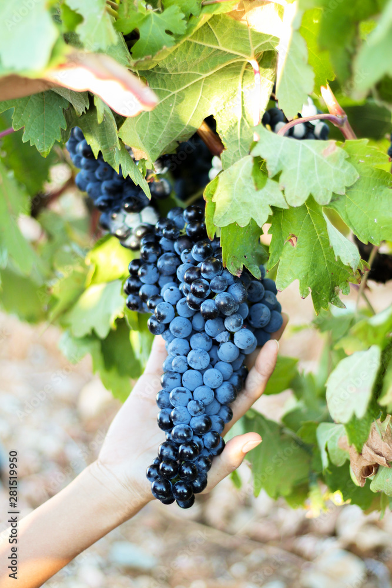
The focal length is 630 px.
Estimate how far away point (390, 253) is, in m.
0.573
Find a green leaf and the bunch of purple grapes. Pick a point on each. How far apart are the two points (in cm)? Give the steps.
Green leaf: pixel (205, 89), depth ≈ 41.5 cm
Bunch of purple grapes: pixel (197, 342), depth ≈ 43.1 cm
Difference in the image plane ≈ 16.8 cm
Depth difference = 43.1 - 41.5 = 1.6 cm
Distance = sqrt(difference in the image plane^2 + depth difference^2) = sqrt(16.8^2 + 1.6^2) = 16.9 cm
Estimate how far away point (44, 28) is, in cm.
29.7
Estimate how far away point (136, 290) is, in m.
0.478
